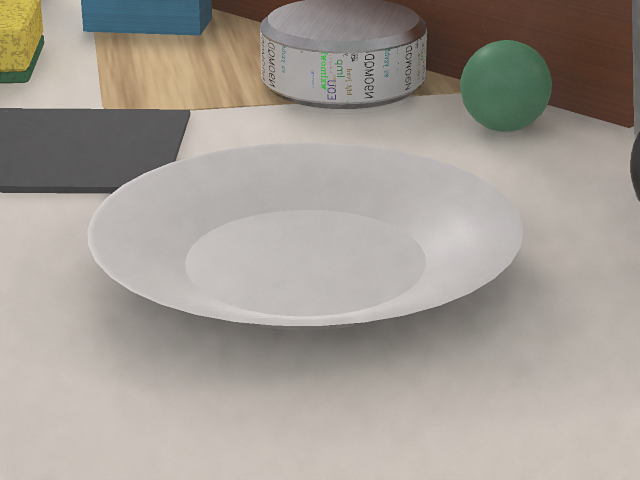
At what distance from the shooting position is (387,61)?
698 millimetres

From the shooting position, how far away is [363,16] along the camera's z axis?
72.9cm

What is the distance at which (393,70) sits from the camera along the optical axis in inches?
27.63

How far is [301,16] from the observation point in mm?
729

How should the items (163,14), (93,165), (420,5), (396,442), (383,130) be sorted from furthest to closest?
1. (163,14)
2. (420,5)
3. (383,130)
4. (93,165)
5. (396,442)

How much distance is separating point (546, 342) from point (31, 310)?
0.185 m

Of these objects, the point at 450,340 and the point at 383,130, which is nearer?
the point at 450,340

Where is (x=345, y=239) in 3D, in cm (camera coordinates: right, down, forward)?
(1.0, 0.0, 56.3)

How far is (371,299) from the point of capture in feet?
1.698

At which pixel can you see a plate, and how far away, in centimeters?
(305, 234), 56.8 centimeters

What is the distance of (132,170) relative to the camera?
630 millimetres

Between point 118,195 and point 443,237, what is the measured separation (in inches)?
5.08

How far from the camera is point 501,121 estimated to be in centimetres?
66.3

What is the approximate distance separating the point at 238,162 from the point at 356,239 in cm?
7.0

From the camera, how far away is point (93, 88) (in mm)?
738

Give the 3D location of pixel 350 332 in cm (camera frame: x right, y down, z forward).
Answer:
(1.1, 3.3, 50.4)

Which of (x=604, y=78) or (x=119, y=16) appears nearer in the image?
(x=604, y=78)
